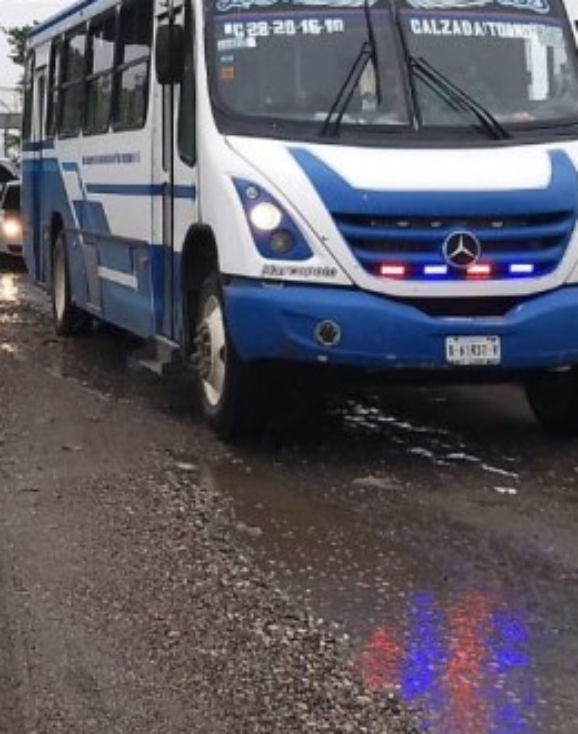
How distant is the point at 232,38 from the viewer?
9092mm

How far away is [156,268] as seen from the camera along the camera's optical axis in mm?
10321

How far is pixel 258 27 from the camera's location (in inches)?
358

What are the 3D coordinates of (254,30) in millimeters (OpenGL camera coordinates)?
(-201, 1936, -9090)

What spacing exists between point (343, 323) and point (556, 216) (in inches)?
51.1

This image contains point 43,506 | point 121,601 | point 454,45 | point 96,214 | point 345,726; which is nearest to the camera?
point 345,726

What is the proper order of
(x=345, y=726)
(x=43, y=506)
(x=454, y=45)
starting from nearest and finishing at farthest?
(x=345, y=726) → (x=43, y=506) → (x=454, y=45)

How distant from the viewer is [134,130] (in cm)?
1095

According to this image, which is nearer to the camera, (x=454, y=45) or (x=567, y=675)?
(x=567, y=675)

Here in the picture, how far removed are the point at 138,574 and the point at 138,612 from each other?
0.51 metres

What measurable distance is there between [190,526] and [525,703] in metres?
2.50

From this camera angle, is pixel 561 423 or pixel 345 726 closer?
pixel 345 726

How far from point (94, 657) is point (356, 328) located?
3.11 meters

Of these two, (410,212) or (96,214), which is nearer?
(410,212)

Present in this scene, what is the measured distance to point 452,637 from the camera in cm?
566

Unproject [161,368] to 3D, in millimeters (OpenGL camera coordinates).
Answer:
(-893, -1, -11309)

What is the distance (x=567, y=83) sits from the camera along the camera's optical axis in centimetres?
926

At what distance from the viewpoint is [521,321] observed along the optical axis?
8.23 meters

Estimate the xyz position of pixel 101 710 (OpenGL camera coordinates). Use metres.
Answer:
(-0.55, -1.01, -4.91)

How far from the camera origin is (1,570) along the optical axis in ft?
21.2

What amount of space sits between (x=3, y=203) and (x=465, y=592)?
19.2 m

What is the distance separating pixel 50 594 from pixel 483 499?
8.35ft

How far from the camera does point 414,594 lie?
20.3ft
